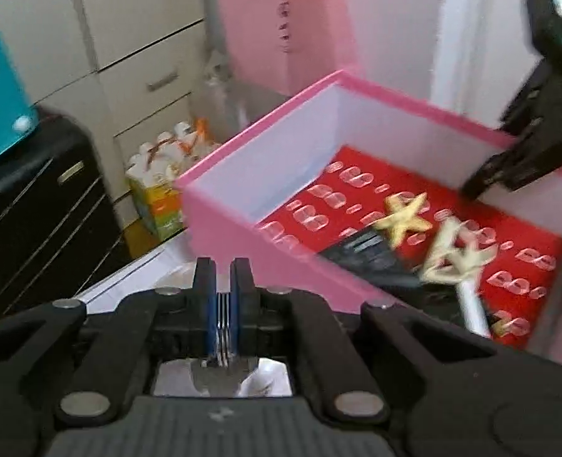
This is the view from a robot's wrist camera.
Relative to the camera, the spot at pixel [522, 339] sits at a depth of 33.5 cm.
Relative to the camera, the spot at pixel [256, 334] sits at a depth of 10.0 cm.
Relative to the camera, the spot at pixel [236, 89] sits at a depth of 120.9 cm.
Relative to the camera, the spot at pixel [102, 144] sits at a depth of 112.8 cm.
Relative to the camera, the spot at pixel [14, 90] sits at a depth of 69.4 cm.
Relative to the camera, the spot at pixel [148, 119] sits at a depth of 121.1 cm.
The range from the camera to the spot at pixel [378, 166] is 47.2 cm.
